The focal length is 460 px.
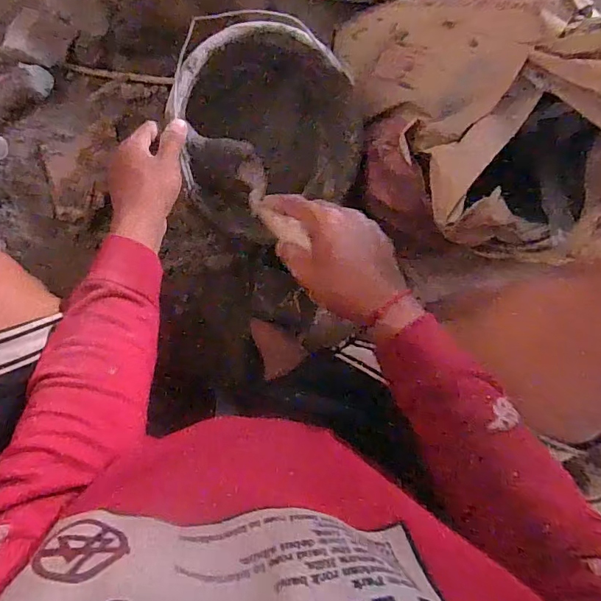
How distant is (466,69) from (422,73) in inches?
1.82

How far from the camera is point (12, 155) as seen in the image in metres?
0.56

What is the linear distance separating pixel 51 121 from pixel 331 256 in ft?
1.44

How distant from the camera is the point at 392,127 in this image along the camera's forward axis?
53.3 centimetres

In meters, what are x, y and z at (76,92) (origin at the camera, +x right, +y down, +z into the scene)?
(-0.303, -0.283, 0.553)

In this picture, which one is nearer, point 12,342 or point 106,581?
point 106,581

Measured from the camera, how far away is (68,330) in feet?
1.16

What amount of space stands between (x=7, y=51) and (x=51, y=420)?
1.576 feet

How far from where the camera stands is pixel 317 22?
0.61m

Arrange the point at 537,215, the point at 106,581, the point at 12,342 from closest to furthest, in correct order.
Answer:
1. the point at 106,581
2. the point at 12,342
3. the point at 537,215

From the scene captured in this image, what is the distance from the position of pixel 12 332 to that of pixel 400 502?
296 millimetres

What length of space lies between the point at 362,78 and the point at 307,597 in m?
0.54

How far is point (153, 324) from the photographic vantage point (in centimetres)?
39.2

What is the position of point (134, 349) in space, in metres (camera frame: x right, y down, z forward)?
(-0.138, 0.037, 0.374)

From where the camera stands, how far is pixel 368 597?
9.40 inches

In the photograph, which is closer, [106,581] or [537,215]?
[106,581]

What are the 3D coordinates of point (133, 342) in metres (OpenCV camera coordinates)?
(-0.139, 0.032, 0.375)

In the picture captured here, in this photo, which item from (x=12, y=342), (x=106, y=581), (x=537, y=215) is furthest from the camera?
(x=537, y=215)

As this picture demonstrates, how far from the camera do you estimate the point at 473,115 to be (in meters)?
0.50

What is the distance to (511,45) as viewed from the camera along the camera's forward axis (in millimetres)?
473

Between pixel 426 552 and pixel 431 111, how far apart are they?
1.399 feet

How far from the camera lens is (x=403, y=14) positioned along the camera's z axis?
546 millimetres
